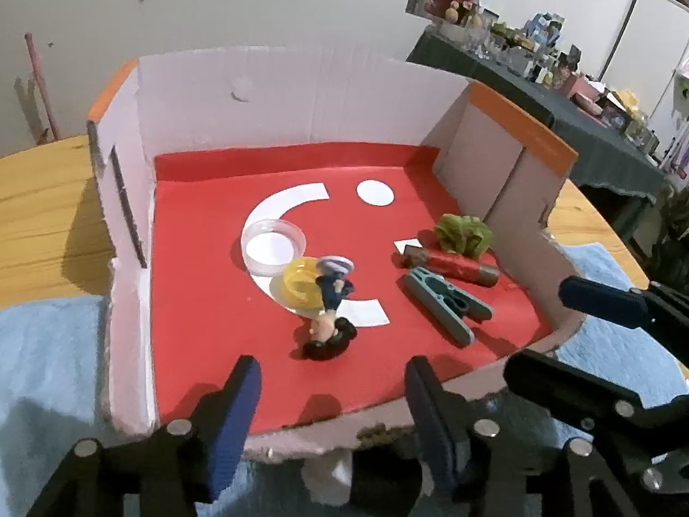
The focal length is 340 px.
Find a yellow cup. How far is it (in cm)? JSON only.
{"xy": [302, 292], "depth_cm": 18.6}
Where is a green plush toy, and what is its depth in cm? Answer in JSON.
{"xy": [467, 235], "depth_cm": 22.9}
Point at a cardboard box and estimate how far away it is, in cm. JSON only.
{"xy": [500, 163], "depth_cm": 24.5}
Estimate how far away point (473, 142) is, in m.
0.269
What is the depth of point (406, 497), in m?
0.125
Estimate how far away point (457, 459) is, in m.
0.068
